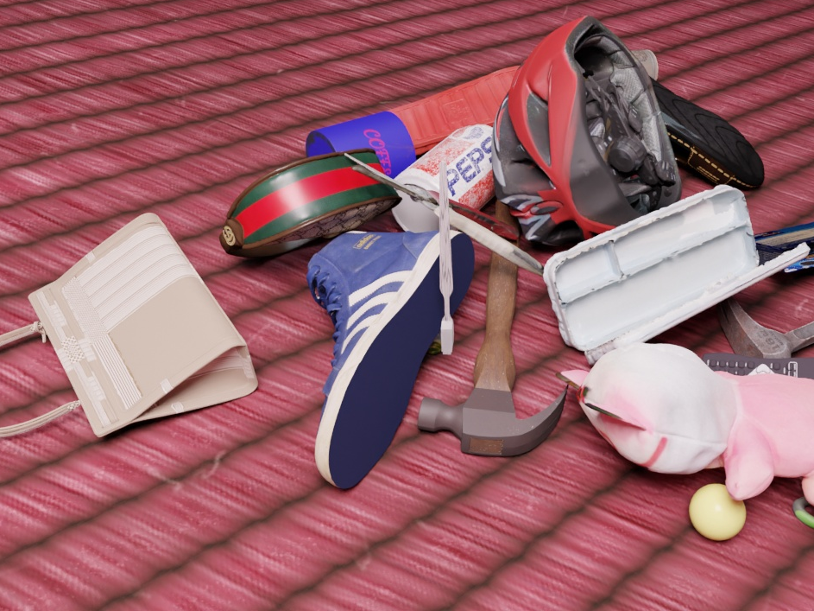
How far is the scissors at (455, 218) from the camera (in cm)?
69.4
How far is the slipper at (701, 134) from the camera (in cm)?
94.7
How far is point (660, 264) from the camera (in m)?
0.616
